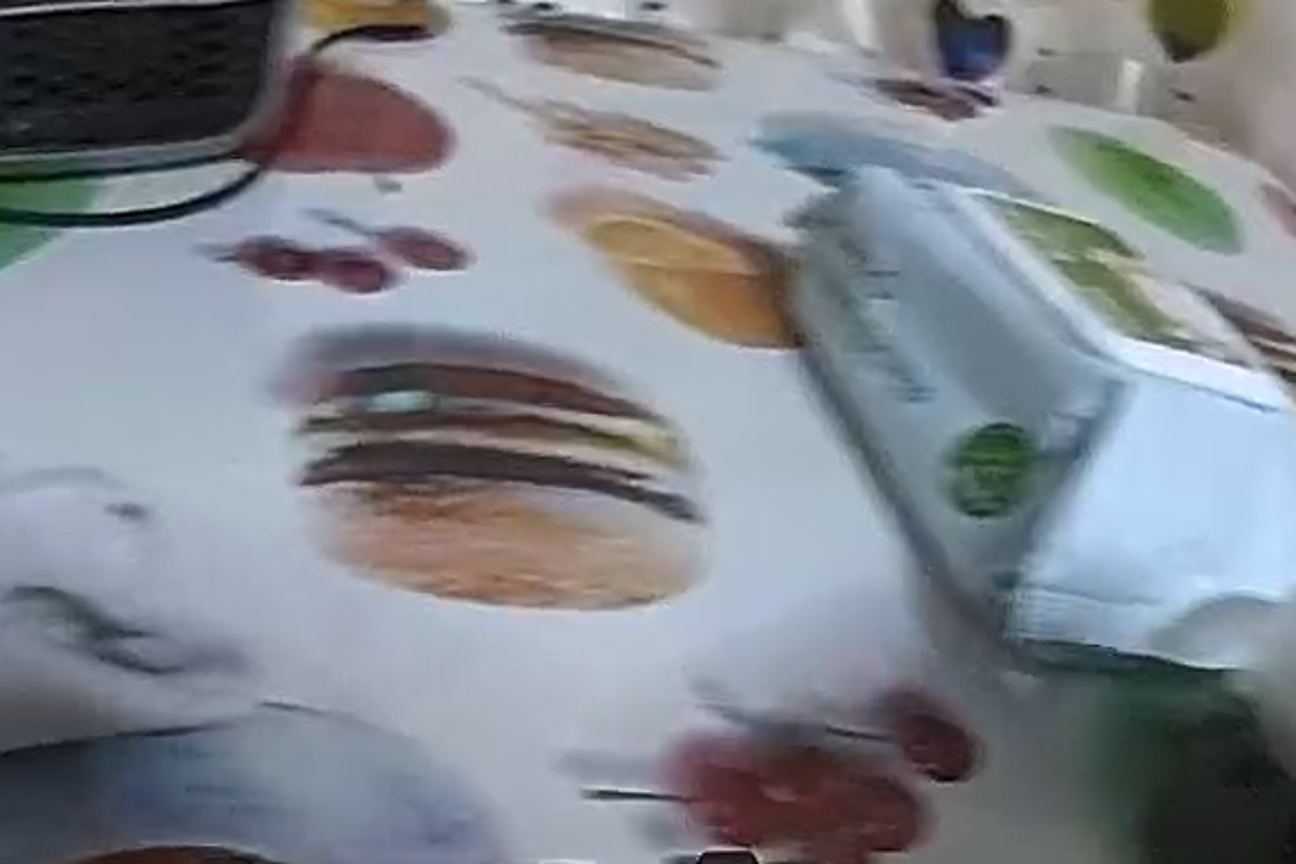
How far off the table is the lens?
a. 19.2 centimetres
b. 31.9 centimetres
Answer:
a
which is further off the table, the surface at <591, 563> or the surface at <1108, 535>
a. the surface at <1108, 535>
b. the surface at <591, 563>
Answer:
a
